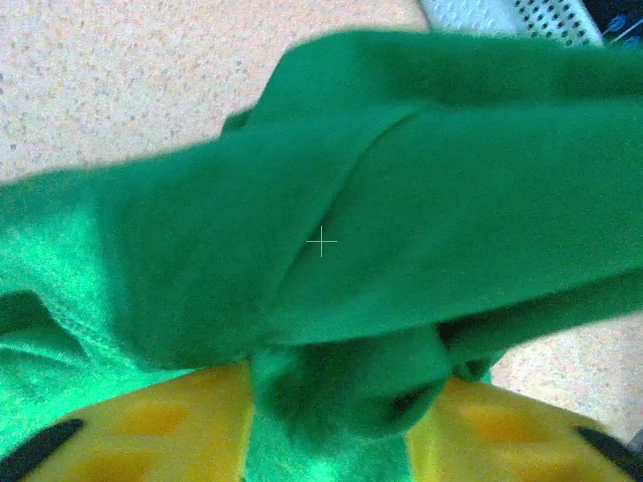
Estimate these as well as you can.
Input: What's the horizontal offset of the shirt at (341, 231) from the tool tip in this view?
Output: 0.2 cm to the right
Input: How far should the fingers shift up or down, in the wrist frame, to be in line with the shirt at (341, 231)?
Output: 4.5 cm up
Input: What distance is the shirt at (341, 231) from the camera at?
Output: 6.5 cm
